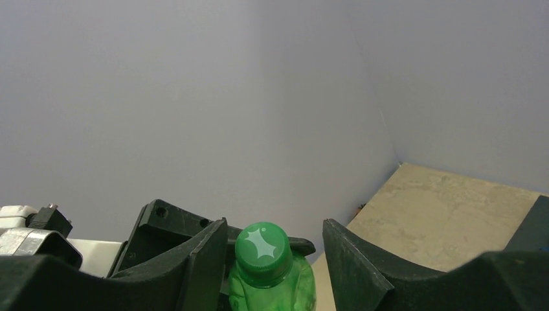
Measured in 3D, the distance from the green bottle located at (271, 278) to the green cap located at (261, 247) is 0.6 inches.
A grasp on the green cap requires a jaw opening of about 1.1 inches.
The picture puts the green cap at a depth of 5.8 inches.
From where the picture was taken, the green bottle is about 5.8 inches away.
